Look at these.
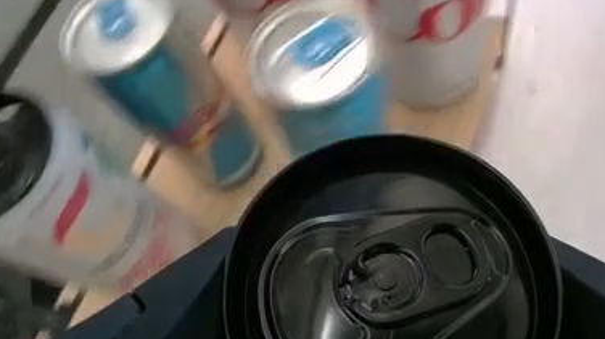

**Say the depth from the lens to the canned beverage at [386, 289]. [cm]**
8.8

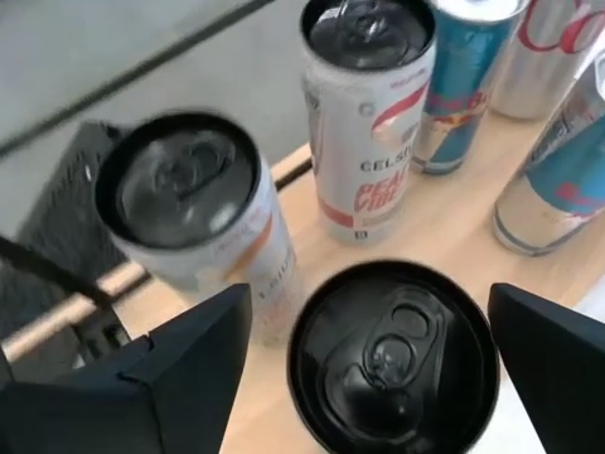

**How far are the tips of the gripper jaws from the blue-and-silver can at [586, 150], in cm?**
13.8

